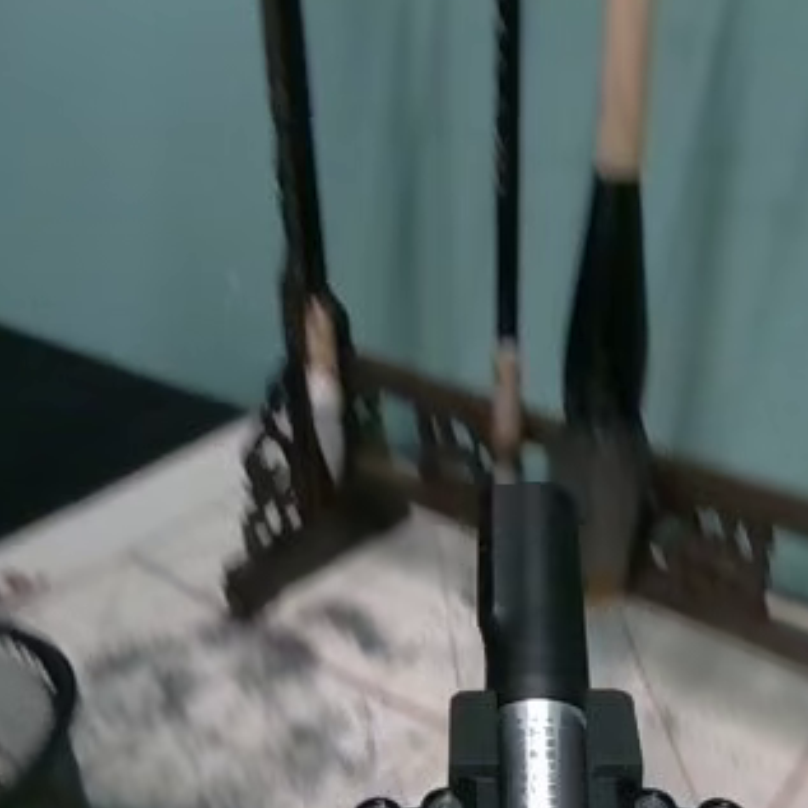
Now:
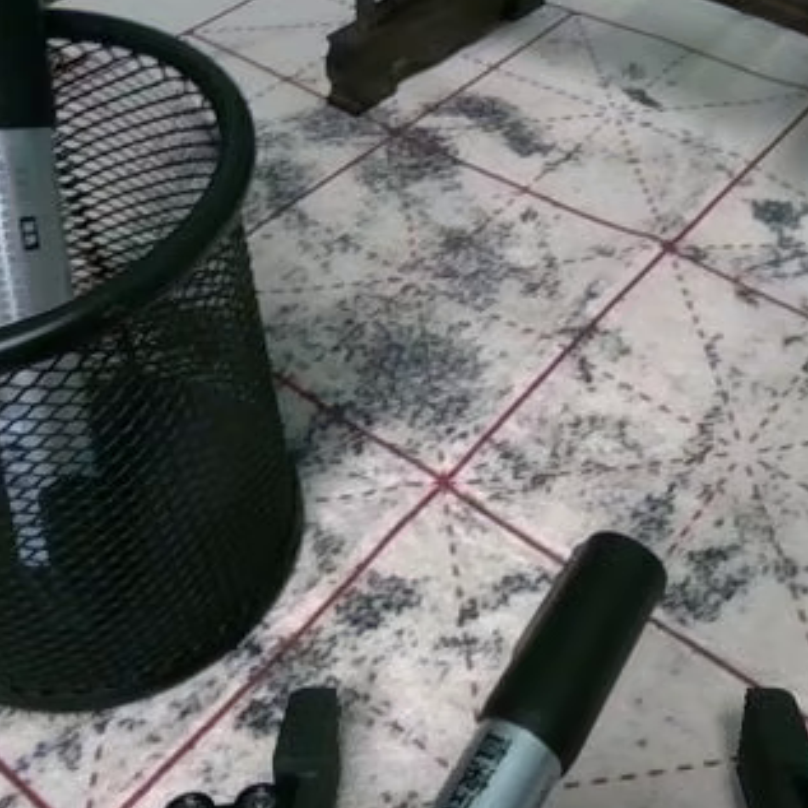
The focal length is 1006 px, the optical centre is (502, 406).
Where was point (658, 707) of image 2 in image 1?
out of view
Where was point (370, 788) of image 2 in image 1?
out of view
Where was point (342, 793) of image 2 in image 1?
out of view
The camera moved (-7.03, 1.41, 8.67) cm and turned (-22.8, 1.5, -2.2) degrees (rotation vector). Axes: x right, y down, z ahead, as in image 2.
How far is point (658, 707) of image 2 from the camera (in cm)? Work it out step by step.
In image 1: out of view, so can't triangulate
Depth by eye ≈ 19.5 cm
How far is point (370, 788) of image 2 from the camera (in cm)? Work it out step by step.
In image 1: out of view, so can't triangulate
Depth by eye ≈ 18.4 cm
